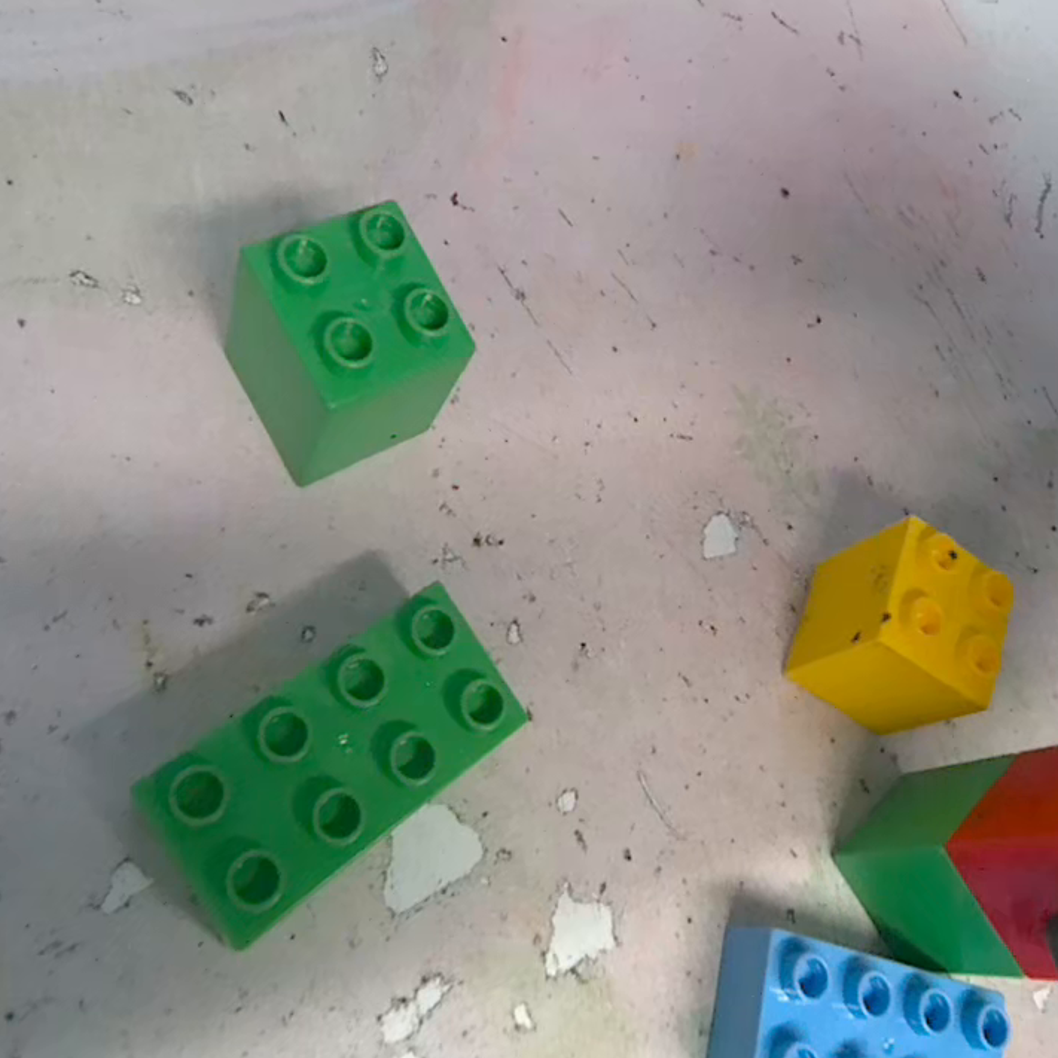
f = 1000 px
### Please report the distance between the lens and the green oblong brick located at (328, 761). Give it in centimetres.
17.7 centimetres

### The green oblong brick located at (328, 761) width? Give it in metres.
0.031 metres

